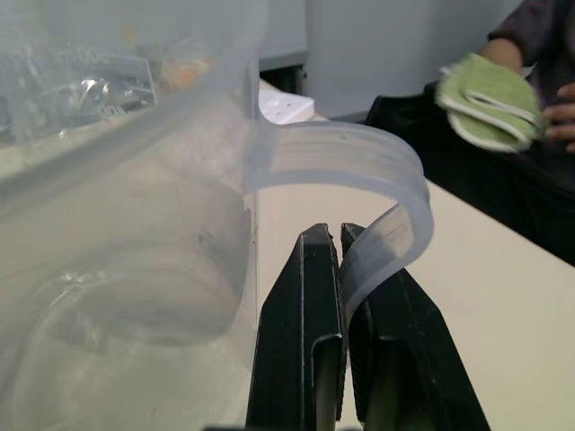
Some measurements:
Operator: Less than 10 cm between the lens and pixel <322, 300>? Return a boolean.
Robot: True
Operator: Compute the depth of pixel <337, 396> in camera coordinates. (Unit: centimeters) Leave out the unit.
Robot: 6.3
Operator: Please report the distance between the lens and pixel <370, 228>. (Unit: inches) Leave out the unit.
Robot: 2.9
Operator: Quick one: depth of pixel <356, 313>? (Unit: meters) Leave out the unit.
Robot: 0.066
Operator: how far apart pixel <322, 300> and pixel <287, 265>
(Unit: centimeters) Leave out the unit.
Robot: 1.2
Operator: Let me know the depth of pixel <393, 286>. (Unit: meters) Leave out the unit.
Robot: 0.067
